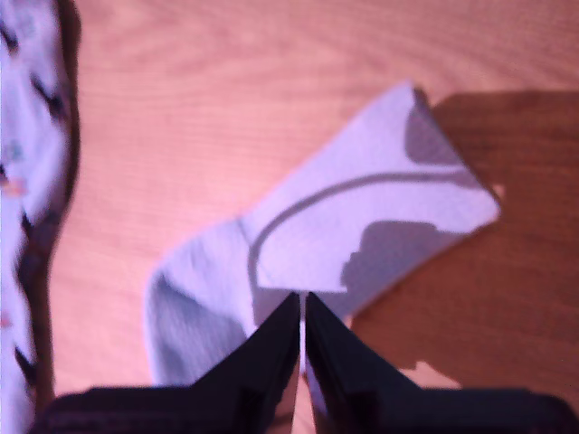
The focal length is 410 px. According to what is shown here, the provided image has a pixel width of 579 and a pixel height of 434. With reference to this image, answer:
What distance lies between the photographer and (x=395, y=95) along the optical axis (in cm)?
18.2

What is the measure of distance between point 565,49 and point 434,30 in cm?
5.5

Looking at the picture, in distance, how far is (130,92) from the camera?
0.661 ft

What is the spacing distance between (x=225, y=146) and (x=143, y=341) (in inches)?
4.02

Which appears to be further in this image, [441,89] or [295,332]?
[441,89]

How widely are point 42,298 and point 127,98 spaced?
4.29 inches

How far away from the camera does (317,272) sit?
0.184 m

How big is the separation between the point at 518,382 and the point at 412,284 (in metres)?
0.060

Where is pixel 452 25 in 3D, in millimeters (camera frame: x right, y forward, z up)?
(69, 181, 85)

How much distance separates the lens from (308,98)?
0.189 metres

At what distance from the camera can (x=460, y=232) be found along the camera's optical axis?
0.585ft

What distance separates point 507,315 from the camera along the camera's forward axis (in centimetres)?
17.6

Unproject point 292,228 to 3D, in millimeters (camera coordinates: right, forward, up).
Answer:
(-1, 186, -4)

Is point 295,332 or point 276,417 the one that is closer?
point 276,417

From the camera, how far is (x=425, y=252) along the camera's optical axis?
0.590 feet

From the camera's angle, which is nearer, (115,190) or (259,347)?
(259,347)

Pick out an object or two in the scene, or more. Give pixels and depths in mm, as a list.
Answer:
- plain pale sock (335,239): 183 mm
- desk (227,90): 195 mm

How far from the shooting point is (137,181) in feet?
0.658
